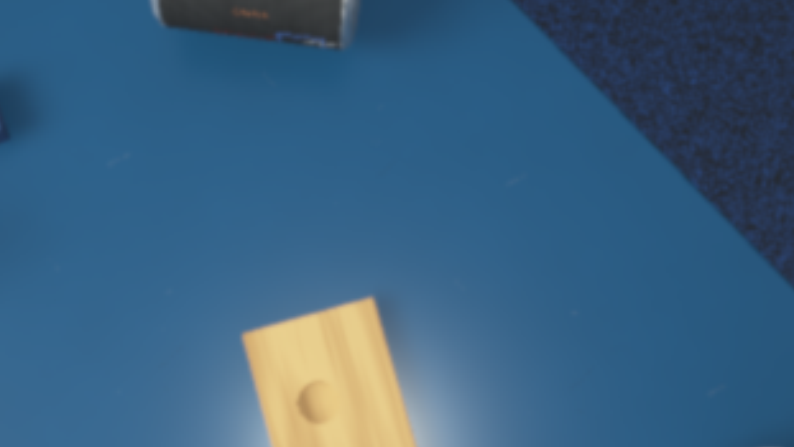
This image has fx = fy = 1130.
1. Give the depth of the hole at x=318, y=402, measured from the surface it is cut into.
About 6 mm.
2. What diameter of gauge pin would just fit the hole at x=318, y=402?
About 23 mm.
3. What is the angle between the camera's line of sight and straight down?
About 13 degrees.
